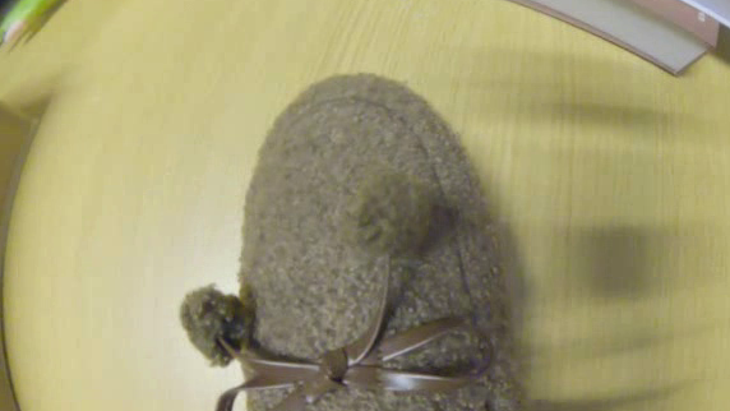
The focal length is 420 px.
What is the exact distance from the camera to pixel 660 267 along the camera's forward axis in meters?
0.16

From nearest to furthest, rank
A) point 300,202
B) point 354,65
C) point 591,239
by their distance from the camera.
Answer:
point 300,202
point 591,239
point 354,65

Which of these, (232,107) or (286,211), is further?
(232,107)

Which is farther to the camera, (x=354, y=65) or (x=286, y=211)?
(x=354, y=65)

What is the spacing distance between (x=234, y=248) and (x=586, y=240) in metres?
0.16

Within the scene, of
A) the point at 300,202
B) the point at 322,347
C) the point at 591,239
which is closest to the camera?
the point at 322,347

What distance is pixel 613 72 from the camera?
187mm

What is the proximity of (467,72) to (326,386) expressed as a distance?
171mm

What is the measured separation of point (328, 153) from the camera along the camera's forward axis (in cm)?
13.7

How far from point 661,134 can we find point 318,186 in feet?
0.56

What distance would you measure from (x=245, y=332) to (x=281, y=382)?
0.063 ft

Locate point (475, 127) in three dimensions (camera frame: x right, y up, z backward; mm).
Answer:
(48, 42, -187)

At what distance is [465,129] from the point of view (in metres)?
0.19

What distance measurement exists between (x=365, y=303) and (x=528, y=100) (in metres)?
0.14

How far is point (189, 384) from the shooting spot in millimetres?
177

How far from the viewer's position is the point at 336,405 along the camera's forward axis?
0.10 m

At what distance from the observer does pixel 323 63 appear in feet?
0.68

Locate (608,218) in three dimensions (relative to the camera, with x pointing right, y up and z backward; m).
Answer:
(0.109, -0.004, -0.167)

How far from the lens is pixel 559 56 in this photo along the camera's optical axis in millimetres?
193

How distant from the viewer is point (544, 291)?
0.16m

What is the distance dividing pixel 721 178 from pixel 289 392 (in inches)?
9.03

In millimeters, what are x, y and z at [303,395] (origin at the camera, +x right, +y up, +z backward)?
(-20, -53, -98)

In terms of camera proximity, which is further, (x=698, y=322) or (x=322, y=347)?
(x=698, y=322)
